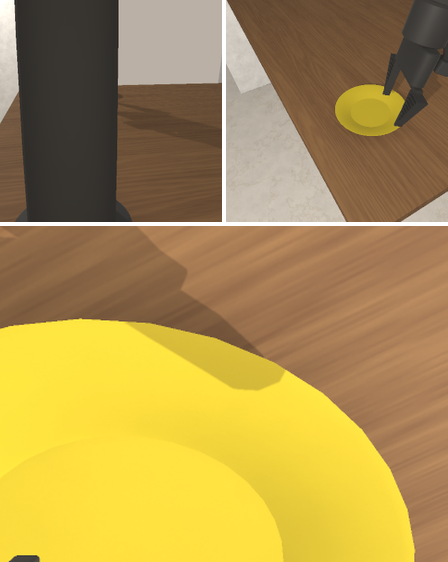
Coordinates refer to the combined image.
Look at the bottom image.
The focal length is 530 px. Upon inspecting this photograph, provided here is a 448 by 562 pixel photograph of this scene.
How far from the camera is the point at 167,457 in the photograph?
0.455 feet

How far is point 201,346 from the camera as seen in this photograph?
0.368 feet

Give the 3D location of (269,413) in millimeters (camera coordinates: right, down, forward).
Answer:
(10, 4, 123)

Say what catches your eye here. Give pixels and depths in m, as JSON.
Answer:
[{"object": "plate", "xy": [156, 496], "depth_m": 0.144}]

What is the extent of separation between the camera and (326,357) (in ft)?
0.43

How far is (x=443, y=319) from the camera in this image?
0.13 m

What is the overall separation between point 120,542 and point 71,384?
5.2 centimetres

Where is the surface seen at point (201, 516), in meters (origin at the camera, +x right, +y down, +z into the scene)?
(-0.006, 0.034, 0.147)

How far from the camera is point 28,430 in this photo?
13.0 cm

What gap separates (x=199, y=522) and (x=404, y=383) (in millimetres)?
67

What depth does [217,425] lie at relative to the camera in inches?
5.06

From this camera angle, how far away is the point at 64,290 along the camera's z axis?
0.409ft

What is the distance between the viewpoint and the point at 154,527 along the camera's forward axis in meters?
0.15
